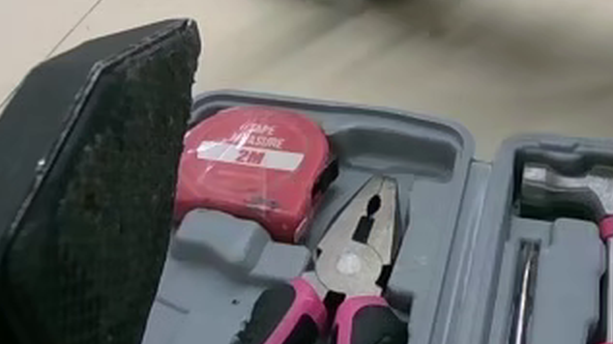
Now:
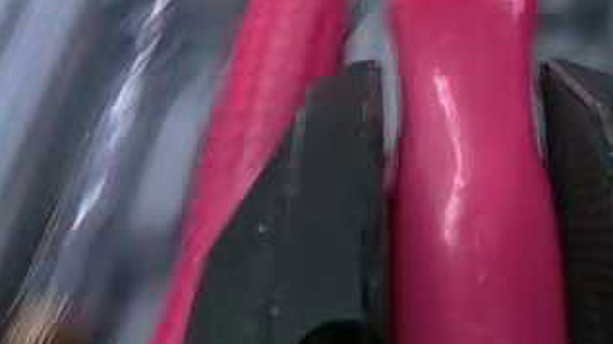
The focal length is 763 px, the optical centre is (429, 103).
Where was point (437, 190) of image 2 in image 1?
out of view
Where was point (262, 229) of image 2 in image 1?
on the gripper
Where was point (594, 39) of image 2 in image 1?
out of view
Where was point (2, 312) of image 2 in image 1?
out of view
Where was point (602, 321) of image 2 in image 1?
on the gripper
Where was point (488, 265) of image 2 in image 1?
out of view
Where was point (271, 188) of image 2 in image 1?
on the gripper
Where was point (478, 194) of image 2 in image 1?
out of view
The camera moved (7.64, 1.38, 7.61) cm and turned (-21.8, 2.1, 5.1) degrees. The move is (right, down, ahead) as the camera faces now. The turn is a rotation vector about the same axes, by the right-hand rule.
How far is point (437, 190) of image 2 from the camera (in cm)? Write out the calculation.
Match in image 1: out of view, so can't triangulate
Depth ≈ 7.8 cm
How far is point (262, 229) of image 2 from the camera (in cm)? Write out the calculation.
Match in image 1: it moves with the camera, so can't triangulate
Depth ≈ 6.7 cm
